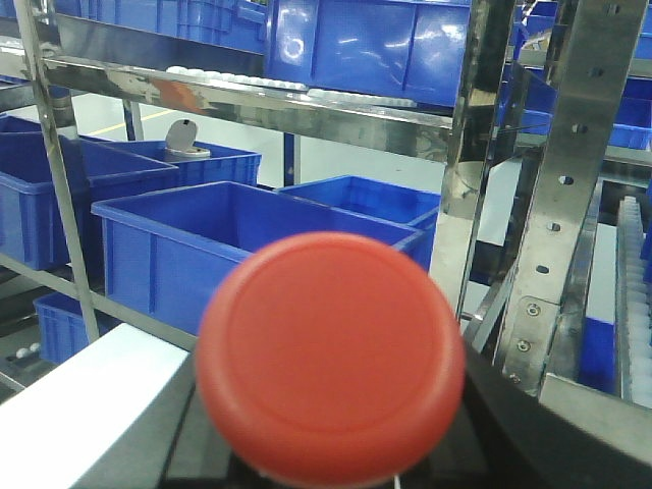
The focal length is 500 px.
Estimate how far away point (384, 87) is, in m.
0.93
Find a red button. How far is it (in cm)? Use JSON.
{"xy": [328, 358], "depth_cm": 7.5}
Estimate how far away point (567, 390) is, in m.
0.42
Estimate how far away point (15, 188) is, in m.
0.89
